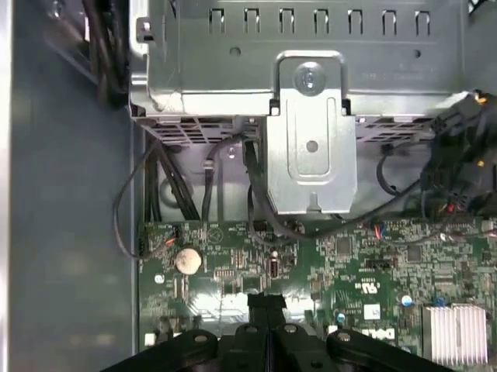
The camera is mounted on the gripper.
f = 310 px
What width must the gripper clear to close on the coin battery? Use centimetres.
2.1 centimetres
distance from camera to the coin battery? Use centimetres.
23.7 centimetres
